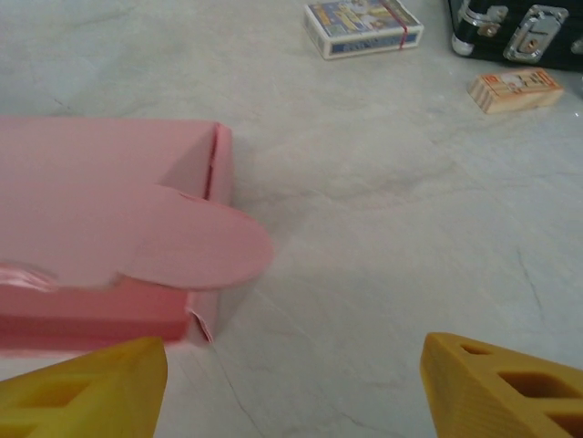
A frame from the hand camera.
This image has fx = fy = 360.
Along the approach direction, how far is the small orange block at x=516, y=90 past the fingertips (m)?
Still 0.210 meters.
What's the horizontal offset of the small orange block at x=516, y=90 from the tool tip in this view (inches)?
Close to 6.6 inches to the right.
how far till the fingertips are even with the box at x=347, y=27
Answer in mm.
265 millimeters more.
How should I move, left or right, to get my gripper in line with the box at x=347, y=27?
The answer is right.
